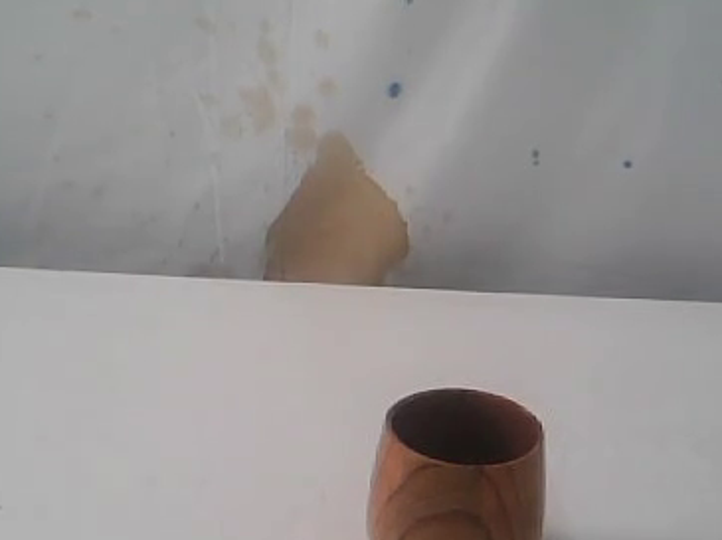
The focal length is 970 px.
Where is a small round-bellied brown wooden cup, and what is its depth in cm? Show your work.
Position in the image: (457, 473)
Edge pixels: (370, 489), (543, 508)
Size in the image = sqrt((543 - 370)**2 + (508 - 489)**2) = 174 px
True size ~ 7.1 cm
Depth = focal length * true size / size in the image = 970 * 7.1 / 174 = 39.6 cm
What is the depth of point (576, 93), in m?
0.721
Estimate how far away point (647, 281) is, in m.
0.788
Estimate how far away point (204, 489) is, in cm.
48.3
